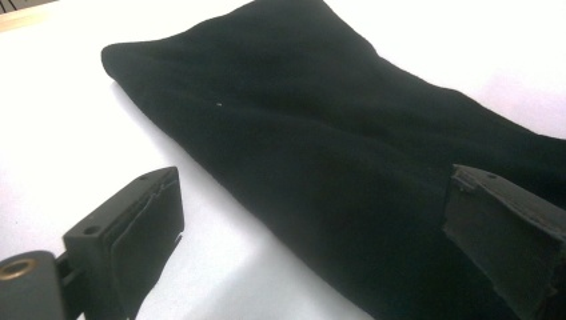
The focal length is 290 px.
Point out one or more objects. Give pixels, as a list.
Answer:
- cloth [321,120]

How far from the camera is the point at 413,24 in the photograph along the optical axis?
11.75 inches

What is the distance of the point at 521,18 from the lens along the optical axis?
12.32 inches

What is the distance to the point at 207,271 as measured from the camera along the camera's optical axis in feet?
0.458

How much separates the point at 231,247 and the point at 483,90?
0.758ft

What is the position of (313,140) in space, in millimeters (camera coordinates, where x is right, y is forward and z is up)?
(18, 176, 12)

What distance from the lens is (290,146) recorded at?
0.574 feet

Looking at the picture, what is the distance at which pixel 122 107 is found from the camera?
0.210m

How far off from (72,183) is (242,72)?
13.4cm

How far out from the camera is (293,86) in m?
0.212

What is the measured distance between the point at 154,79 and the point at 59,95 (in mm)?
76

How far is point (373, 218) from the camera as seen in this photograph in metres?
0.144

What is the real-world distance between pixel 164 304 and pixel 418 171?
0.496 ft

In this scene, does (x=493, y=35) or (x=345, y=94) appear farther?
(x=493, y=35)

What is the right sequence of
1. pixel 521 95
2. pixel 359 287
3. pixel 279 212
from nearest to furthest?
pixel 359 287 → pixel 279 212 → pixel 521 95

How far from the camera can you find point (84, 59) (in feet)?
0.806

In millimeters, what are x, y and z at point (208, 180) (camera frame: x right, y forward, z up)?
(-45, 173, -12)

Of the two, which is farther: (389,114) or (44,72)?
(44,72)
